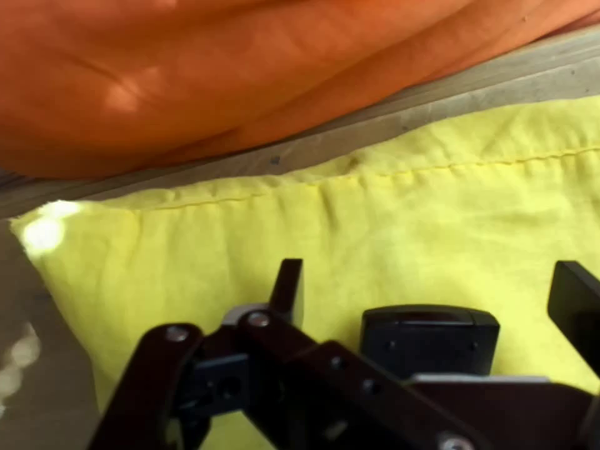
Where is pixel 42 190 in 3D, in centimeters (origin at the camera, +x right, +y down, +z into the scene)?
(-13.9, -1.8, 26.1)

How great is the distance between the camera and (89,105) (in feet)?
0.597

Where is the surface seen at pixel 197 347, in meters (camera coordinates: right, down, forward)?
(-0.023, 0.028, 0.106)

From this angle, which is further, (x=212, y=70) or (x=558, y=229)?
(x=558, y=229)

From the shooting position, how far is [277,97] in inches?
7.58

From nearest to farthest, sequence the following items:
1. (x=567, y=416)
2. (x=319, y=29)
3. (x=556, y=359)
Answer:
(x=567, y=416) → (x=319, y=29) → (x=556, y=359)

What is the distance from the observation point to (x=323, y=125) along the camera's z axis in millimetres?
240

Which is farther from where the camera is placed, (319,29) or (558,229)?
(558,229)

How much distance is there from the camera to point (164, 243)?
188mm

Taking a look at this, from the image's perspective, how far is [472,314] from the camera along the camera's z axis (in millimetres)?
167

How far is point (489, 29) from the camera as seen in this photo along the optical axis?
0.209 m

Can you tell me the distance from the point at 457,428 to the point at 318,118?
18.1 centimetres

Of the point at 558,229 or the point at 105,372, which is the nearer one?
the point at 105,372

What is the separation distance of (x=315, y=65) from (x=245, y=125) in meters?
0.057

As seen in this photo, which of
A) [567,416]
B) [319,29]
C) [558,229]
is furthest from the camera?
[558,229]

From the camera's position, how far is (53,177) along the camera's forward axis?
25.3cm

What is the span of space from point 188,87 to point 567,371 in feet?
0.660

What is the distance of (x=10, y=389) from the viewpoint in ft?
0.995

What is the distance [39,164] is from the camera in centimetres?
22.9

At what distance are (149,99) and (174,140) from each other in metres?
0.030

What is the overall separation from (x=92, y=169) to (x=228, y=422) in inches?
5.57

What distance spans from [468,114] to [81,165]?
194mm

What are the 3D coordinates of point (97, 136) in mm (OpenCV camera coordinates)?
(-83, -37, 198)
